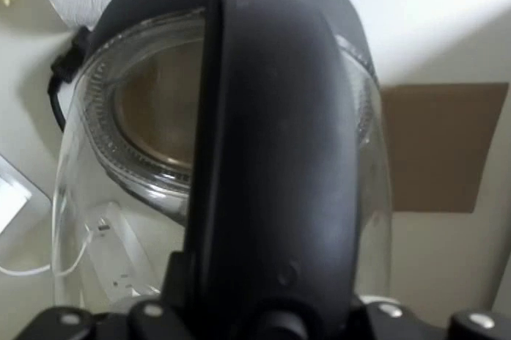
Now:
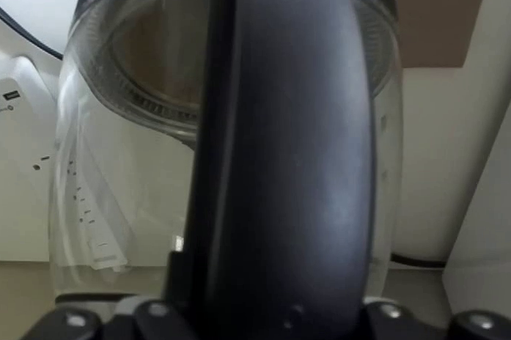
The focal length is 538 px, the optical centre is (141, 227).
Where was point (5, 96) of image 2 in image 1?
[95, 228]
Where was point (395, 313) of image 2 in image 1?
on the gripper
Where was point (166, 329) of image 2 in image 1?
on the gripper
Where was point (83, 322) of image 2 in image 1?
on the gripper
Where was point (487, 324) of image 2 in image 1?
on the gripper
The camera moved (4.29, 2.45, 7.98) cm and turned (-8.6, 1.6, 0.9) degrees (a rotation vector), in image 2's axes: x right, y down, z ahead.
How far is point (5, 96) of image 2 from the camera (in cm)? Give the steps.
Match in image 1: (95, 228)
Lens distortion: small
With the camera's turn undone = (95, 228) rotated by (8.6, -1.6, -0.9) degrees = (79, 147)
Disparity in x = 79 − 5 = 74 px
Pixels from centre = 79 − 141 = -62 px
Depth = (focal length × move right − pixels from centre × move ahead) ÷ disparity = (538 × 4.29 − (-62) × 7.98) ÷ 74 = (2308.02 − (-494.76)) ÷ 74 = 2802.78 ÷ 74 = 37.9 cm
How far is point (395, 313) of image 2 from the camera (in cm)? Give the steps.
Match in image 1: it moves with the camera, so can't triangulate
Depth ≈ 12.2 cm
